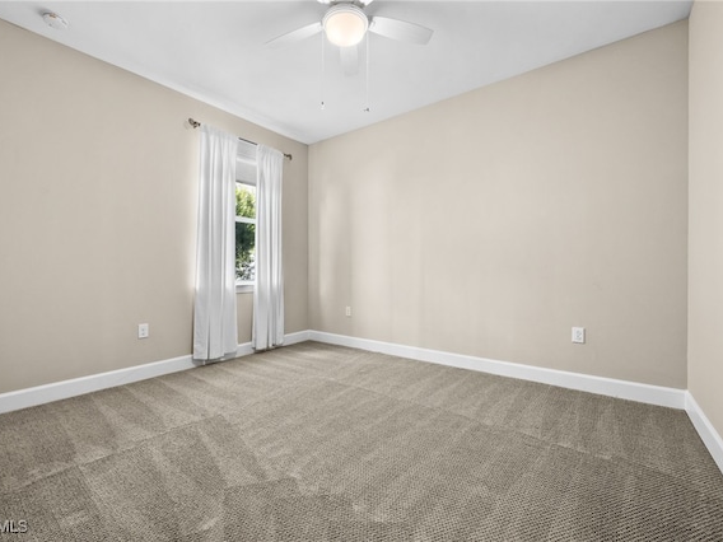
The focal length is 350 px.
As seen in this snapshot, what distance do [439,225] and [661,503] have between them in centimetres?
258

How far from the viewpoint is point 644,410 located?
2429mm

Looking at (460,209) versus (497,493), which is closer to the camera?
(497,493)

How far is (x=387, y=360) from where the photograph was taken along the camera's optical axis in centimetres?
366

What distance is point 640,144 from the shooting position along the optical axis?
2.59 meters

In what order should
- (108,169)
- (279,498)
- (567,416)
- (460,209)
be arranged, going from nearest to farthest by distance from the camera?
(279,498) < (567,416) < (108,169) < (460,209)

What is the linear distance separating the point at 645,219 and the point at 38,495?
150 inches

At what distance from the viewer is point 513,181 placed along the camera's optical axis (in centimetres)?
315

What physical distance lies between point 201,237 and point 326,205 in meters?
1.69

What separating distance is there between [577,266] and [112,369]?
12.6 ft

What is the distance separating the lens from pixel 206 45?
2.61 m

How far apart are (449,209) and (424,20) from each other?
1623 millimetres

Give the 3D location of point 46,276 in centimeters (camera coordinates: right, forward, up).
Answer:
(-228, 243, -4)

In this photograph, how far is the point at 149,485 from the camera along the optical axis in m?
1.51

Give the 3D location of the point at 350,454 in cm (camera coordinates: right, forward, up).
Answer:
(-6, 183, -96)

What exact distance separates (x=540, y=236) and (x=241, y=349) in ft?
10.3

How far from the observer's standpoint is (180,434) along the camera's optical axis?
6.54 ft

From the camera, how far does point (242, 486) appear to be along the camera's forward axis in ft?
4.98

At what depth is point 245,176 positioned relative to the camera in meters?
3.92

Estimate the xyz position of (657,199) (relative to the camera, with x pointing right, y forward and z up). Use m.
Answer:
(2.07, 2.54, 0.51)

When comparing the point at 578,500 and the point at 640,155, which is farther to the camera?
the point at 640,155

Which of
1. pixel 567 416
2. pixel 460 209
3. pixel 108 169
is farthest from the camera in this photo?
pixel 460 209

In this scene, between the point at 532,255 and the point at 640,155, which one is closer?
the point at 640,155
